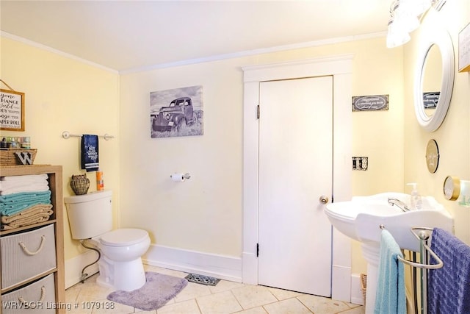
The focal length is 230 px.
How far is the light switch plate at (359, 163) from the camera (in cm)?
190.5
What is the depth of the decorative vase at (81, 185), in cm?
222.1
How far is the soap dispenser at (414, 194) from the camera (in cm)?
133.7
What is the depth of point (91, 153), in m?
2.350
